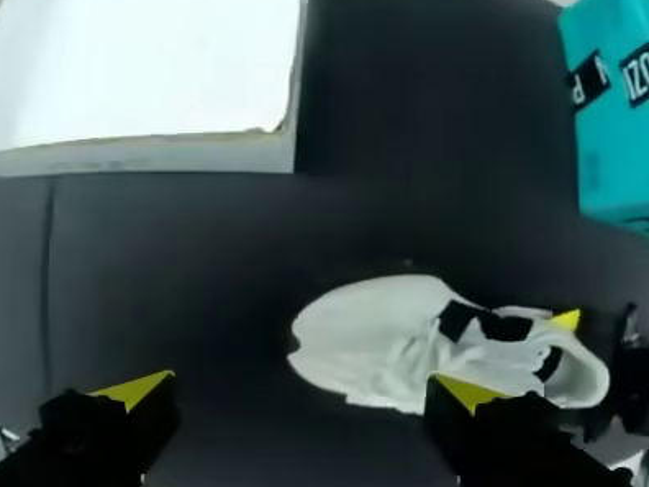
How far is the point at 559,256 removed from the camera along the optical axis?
0.327m

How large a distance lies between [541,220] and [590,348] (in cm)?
19.0

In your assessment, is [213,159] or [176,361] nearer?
[213,159]

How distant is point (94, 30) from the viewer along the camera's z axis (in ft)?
0.966

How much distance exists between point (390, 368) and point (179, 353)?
0.665 ft

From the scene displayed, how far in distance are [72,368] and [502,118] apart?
21.75 inches

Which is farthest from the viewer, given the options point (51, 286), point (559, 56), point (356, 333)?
point (559, 56)

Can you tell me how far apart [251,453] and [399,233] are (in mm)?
271

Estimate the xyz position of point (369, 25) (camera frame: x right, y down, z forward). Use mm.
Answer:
(51, -232, 315)

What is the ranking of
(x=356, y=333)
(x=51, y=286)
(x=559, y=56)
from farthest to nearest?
(x=559, y=56) > (x=51, y=286) > (x=356, y=333)

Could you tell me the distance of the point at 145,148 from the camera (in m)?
0.231

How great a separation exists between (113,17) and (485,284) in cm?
52.4

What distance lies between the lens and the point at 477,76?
32.1 cm

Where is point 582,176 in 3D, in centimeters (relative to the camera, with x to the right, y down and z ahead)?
(30.4, -7.9, 31.8)

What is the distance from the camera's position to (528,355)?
23.1 cm

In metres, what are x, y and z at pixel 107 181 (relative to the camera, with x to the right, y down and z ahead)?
(-0.221, -0.065, 0.301)

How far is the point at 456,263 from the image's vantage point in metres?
0.320

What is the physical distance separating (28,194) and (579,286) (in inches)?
26.03

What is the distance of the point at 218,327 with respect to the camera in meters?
0.308

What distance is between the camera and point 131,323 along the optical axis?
303 mm

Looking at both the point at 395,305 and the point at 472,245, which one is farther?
the point at 472,245

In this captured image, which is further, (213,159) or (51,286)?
(51,286)

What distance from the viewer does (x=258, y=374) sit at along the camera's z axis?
0.311 m
